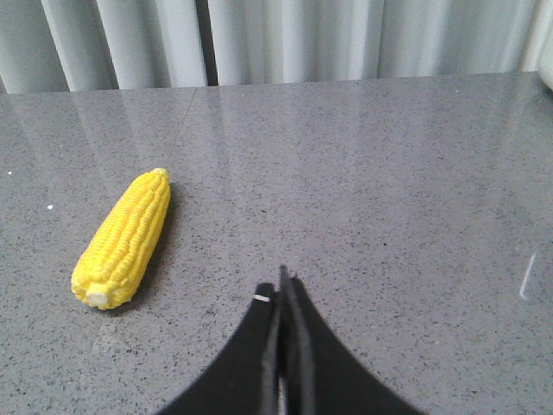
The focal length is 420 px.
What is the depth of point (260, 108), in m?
0.650
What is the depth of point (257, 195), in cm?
46.1
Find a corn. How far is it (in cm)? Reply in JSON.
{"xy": [108, 272], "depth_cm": 31.6}
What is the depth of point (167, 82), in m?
0.756
